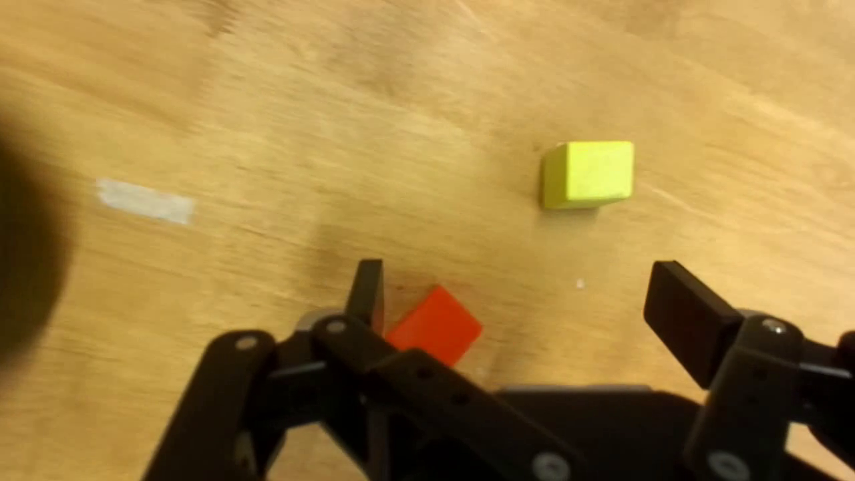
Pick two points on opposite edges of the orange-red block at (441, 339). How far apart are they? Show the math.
Physical size ~ 3.4 cm
Edge pixels: (412, 310), (460, 358)
Apparent size = sqrt((460 - 412)**2 + (358 - 310)**2) = 68 px
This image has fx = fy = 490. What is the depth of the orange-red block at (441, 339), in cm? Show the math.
Distance = focal length * physical size / apparent size = 490 * 3.4 / 68 = 24.5 cm
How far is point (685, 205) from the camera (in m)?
0.279
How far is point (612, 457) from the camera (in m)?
0.079
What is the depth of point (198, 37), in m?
0.224
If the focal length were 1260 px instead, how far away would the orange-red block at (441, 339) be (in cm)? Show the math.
Distance = focal length * physical size / apparent size = 1260 * 3.4 / 68 = 63.0 cm
